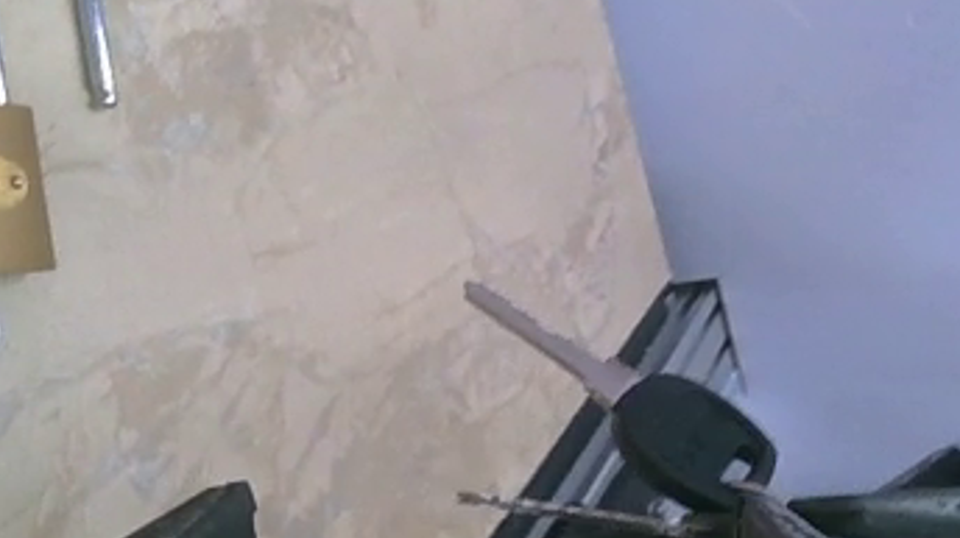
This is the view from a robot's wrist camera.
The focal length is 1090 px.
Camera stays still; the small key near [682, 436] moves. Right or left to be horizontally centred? Left
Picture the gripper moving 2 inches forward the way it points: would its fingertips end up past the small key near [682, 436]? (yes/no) Yes
